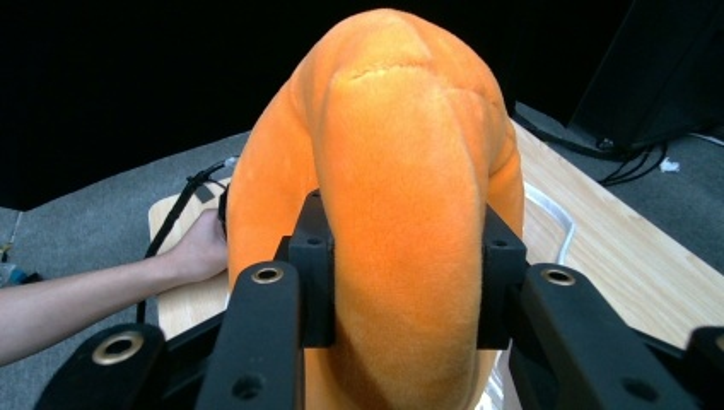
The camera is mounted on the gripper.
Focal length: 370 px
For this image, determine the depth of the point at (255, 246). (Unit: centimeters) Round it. 13 cm.
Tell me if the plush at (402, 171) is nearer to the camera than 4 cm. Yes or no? No.
